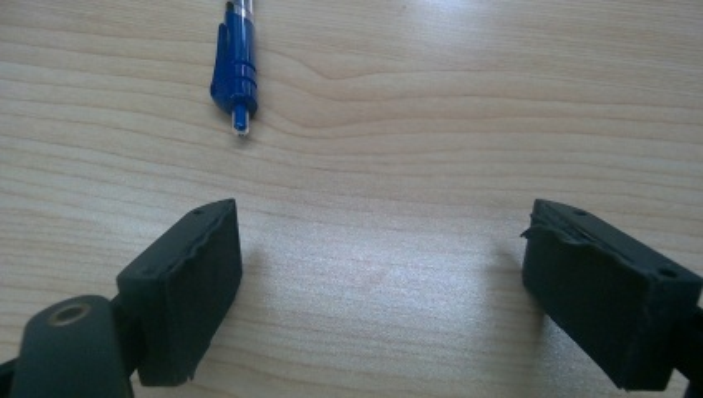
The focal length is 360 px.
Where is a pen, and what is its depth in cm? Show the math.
Pixel: (234, 63)
Opposite edges: (214, 67), (256, 67)
Span in pixels = 256 - 214 = 42 px
Actual span ≈ 1.6 cm
Distance from the camera = focal length × actual span / span in pixels = 360 × 1.6 / 42 = 13.7 cm
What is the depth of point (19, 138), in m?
0.127
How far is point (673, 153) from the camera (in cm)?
12.4
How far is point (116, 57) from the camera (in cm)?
14.7
